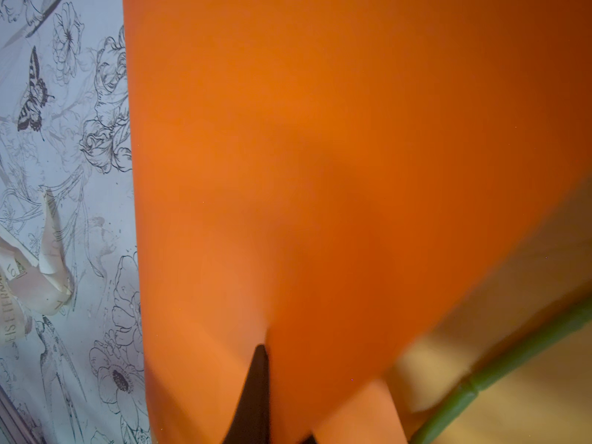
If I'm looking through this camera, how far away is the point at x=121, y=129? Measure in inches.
7.1 in

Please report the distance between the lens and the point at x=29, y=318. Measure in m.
0.275 m

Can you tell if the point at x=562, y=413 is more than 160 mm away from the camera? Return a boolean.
False

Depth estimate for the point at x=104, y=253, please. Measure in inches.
8.0 in

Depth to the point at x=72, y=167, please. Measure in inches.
8.4 in

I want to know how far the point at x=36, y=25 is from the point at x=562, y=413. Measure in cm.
44.9 cm

